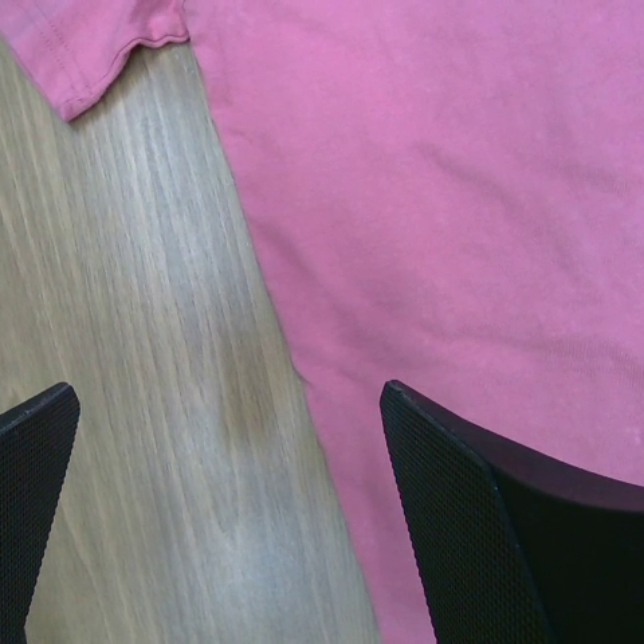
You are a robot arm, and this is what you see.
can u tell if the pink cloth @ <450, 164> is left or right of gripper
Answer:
Right
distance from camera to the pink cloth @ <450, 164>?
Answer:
22.2cm
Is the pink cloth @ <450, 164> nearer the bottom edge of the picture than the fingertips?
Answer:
No
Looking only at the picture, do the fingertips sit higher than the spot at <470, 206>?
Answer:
No
